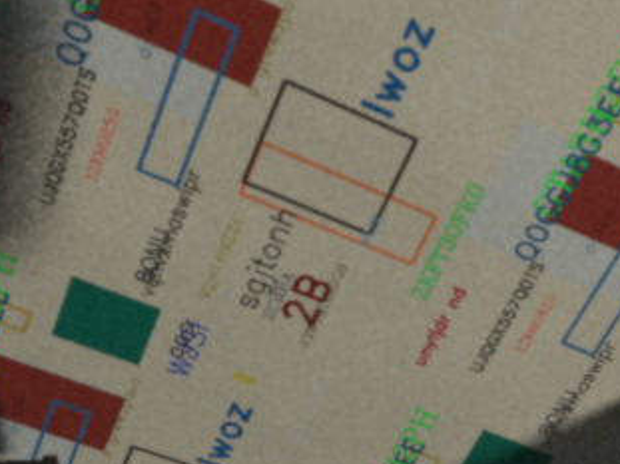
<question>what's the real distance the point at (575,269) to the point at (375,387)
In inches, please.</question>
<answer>1.2 inches.</answer>
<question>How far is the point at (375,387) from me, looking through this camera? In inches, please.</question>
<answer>4.5 inches.</answer>
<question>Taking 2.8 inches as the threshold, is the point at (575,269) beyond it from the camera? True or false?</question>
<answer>True.</answer>
